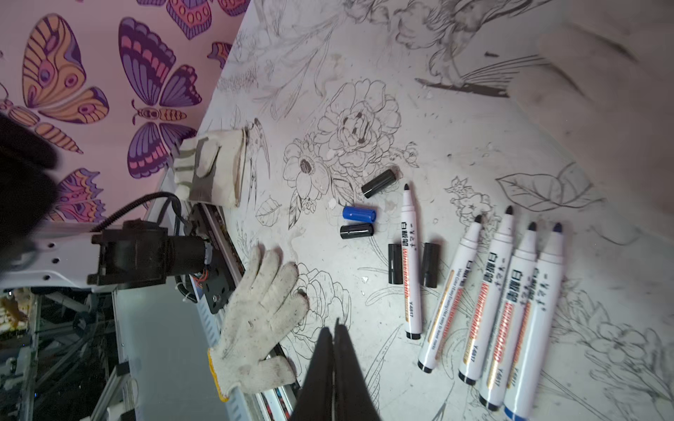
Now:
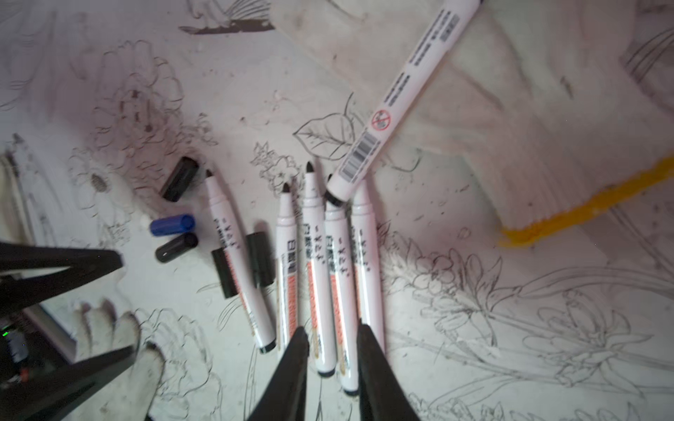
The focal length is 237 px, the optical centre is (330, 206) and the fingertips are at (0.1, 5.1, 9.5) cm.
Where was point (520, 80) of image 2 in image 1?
out of view
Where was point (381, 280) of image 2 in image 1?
[552, 326]
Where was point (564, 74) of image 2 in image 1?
out of view
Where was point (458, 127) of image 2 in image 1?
out of view
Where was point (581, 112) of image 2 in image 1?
out of view
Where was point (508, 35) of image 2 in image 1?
out of view
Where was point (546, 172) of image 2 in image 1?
out of view
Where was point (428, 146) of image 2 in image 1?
[652, 231]
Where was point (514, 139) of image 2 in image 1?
out of view
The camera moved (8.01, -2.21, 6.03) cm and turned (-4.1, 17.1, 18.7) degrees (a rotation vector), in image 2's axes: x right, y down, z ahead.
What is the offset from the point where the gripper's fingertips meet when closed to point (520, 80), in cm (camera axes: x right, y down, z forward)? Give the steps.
Match in image 1: out of view, so can't triangulate
Depth ~ 10.4 cm
Right of the camera ~ 8.3 cm
Down from the camera ~ -5.2 cm
From the fingertips = (right, down, depth) - fingertips = (8.3, -5.2, 10.4) - (0.1, 5.1, 9.5) = (8.2, -10.3, 0.9) cm
Between the fingers? no
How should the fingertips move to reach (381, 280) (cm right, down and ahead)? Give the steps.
Match in image 1: (552, 326)
Lens distortion: small
Without the rotation = (552, 326) rotated by (4.1, -17.1, -18.7) degrees = (461, 234)
Shift in x = 461 - 381 = 80 px
Pixels from centre = 461 - 330 = 131 px
Depth = (focal length * move right - pixels from centre * move ahead) / shift = (237 * 8.01 - 131 * 6.03) / 80 = (1898.37 - 789.93) / 80 = 1108.44 / 80 = 13.9 cm
Right of the camera ~ 3.0 cm
Down from the camera ~ 4.1 cm
From the fingertips = (right, down, depth) - fingertips = (3.0, 4.1, 13.9) - (0.1, 5.1, 9.5) = (2.9, -1.0, 4.4) cm
Between the fingers? no
